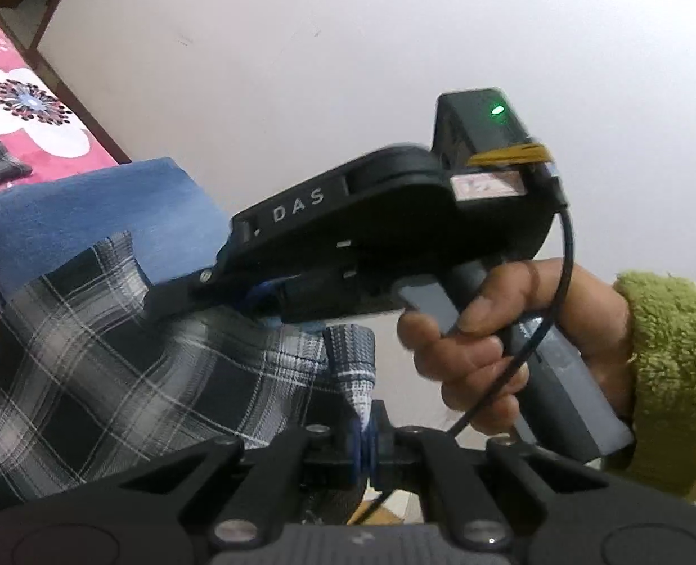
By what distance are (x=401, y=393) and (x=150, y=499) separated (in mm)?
1176

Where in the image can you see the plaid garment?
[93,365]

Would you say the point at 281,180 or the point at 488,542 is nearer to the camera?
the point at 488,542

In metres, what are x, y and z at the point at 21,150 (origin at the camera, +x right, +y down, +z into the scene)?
(-0.363, -0.155, 0.345)

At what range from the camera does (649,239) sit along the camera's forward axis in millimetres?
884

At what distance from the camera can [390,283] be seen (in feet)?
0.609

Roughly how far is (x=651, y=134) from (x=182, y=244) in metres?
1.075

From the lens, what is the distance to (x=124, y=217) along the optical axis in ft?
0.886

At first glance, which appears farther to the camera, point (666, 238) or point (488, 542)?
point (666, 238)

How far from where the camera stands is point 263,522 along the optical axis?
0.202 feet

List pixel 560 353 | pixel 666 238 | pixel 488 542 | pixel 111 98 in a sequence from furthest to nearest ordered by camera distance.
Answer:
pixel 111 98 > pixel 666 238 > pixel 560 353 > pixel 488 542

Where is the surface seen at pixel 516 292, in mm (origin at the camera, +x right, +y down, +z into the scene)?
(69, 4, 163)

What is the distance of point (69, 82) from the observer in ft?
3.729

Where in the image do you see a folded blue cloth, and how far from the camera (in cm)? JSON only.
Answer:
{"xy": [93, 222], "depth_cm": 24.5}

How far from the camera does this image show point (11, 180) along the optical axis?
1.028ft

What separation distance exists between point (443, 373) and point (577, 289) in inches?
2.81

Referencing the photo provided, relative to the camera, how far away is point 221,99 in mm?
1042

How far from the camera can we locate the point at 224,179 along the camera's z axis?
3.653 feet

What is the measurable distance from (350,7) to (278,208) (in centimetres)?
98.8
